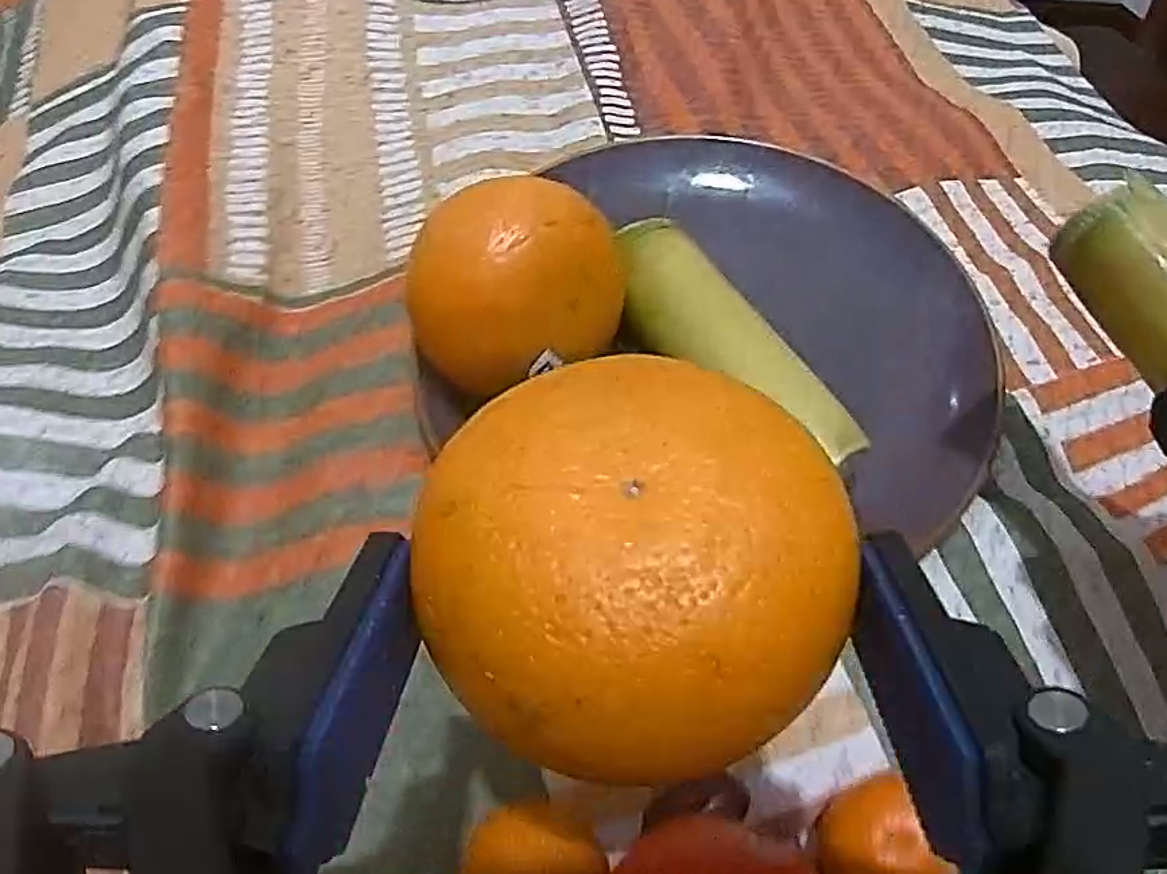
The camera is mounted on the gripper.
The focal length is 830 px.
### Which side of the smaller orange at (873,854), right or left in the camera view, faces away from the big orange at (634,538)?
right

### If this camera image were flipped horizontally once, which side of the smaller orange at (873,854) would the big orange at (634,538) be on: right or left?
right

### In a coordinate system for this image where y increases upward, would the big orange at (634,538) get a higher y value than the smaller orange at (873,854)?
yes

